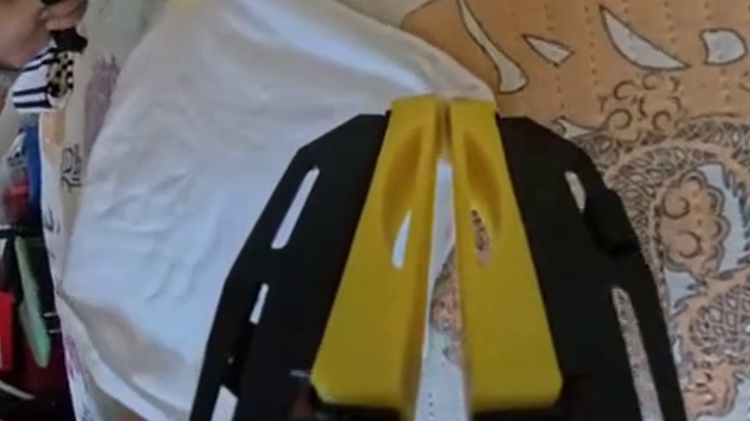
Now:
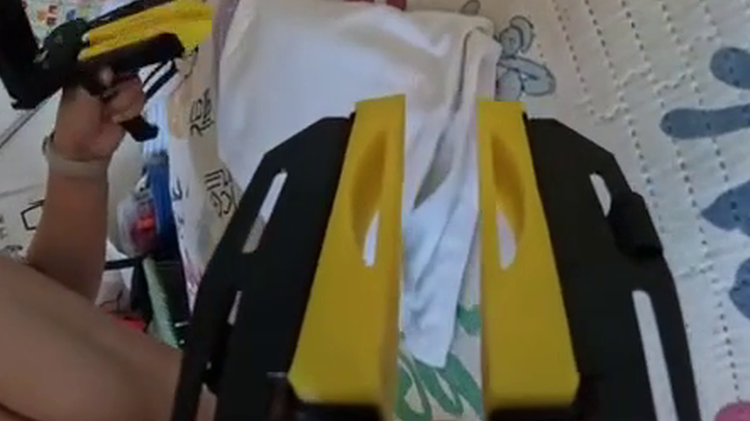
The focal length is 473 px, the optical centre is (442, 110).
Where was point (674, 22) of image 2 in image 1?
out of view
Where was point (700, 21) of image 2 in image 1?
out of view
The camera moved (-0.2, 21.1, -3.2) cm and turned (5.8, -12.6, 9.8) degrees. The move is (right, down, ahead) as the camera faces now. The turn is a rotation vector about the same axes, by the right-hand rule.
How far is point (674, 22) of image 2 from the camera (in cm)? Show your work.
Match in image 1: out of view, so can't triangulate
Depth ≈ 17.0 cm
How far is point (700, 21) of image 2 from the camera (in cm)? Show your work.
Match in image 1: out of view, so can't triangulate
Depth ≈ 16.3 cm
